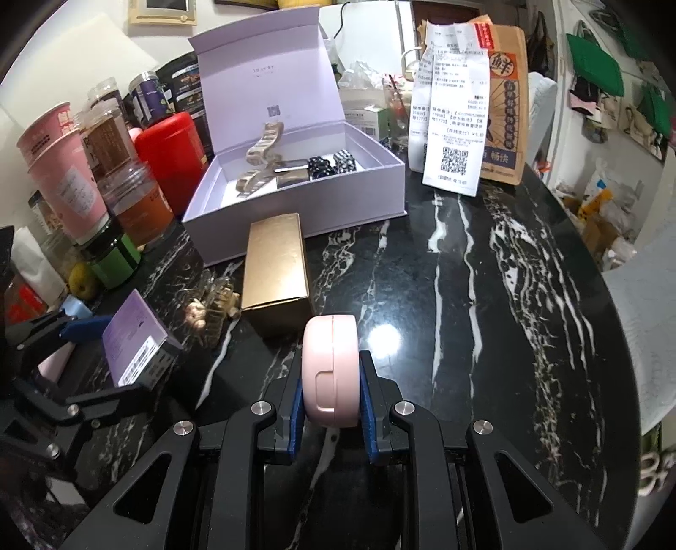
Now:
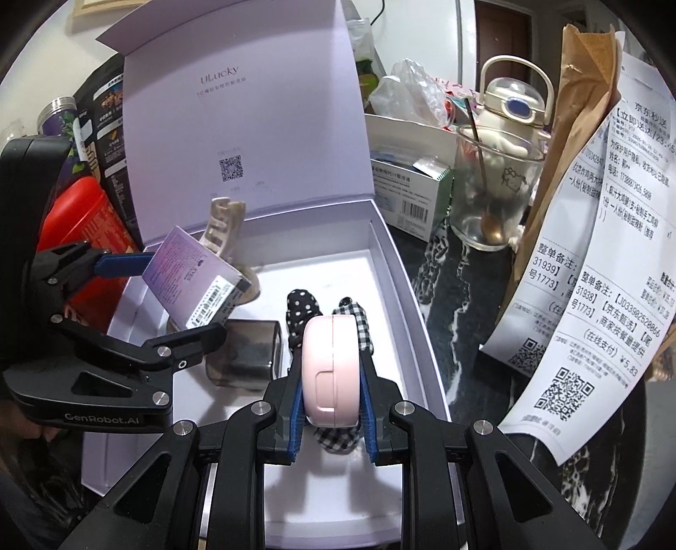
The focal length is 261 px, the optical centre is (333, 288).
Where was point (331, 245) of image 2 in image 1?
[326, 148]
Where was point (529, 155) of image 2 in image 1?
hidden
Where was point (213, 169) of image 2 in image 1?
[263, 112]
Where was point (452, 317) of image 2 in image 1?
hidden
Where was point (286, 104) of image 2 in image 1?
[300, 82]
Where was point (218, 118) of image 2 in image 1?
[265, 88]
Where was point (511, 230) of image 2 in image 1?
hidden
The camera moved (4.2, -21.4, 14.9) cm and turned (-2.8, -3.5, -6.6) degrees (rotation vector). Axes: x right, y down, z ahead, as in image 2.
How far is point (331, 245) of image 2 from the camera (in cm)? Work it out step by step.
Same point in image 1: (326, 148)
Lens distortion: too large to triangulate
Depth ≈ 23.1 cm
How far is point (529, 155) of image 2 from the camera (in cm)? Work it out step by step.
Same point in image 1: hidden, so can't triangulate
Depth ≈ 19.1 cm
